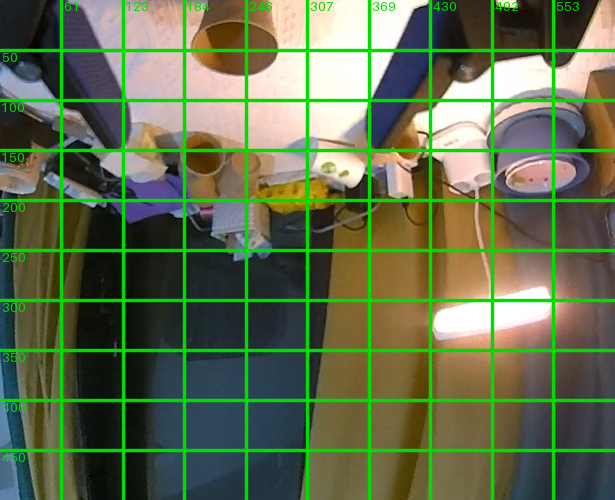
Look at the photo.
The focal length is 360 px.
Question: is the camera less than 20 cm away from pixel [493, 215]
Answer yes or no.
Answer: No.

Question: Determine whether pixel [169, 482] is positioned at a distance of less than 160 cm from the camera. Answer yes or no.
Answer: Yes.

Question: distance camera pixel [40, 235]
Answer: 98.7 cm.

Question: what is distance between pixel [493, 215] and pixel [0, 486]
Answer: 278.1 cm.

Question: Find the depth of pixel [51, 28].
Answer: 5.3 cm.

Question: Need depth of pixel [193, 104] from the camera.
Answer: 45.6 cm.

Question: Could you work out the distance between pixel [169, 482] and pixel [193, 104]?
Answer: 128.8 cm.

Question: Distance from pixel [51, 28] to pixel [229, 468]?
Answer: 115.9 cm.

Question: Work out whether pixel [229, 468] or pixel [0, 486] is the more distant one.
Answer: Pixel [0, 486].

